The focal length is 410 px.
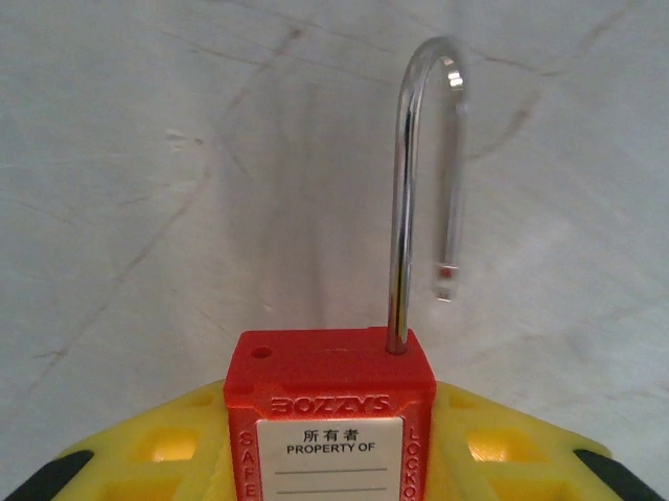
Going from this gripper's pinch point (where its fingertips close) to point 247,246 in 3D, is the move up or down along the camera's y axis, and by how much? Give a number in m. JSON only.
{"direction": "up", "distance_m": 0.036}

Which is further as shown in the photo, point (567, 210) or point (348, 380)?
point (567, 210)

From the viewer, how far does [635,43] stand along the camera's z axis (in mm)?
91

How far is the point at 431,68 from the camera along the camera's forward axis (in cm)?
8.9

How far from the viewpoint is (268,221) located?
0.318 feet

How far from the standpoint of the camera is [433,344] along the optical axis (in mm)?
108

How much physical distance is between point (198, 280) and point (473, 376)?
7.7 centimetres

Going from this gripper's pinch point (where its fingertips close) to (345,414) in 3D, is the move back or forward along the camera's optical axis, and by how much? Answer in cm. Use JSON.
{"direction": "back", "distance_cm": 1.7}

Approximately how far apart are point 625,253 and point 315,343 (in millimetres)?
83

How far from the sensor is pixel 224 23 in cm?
8.5

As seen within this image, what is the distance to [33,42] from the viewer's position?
85 millimetres

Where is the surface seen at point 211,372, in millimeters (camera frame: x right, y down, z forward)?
(-30, 31, 107)

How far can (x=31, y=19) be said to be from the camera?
8.4 cm

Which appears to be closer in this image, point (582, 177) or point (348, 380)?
point (348, 380)

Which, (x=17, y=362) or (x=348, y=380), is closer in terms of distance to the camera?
(x=348, y=380)

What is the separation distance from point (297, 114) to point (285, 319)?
0.050m

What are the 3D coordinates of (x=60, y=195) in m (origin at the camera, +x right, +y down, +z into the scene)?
(-0.061, -0.013, 0.093)

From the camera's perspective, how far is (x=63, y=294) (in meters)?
0.099

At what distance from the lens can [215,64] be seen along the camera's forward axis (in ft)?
0.287

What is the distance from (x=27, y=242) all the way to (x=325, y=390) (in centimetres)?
7.8

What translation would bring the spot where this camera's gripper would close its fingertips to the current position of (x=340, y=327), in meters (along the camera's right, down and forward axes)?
(0.002, -0.016, 0.012)

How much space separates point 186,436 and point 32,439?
0.069 metres

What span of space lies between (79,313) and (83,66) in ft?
0.188

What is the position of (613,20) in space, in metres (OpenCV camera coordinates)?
(0.062, -0.051, 0.089)

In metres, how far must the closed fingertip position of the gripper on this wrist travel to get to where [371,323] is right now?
0.023
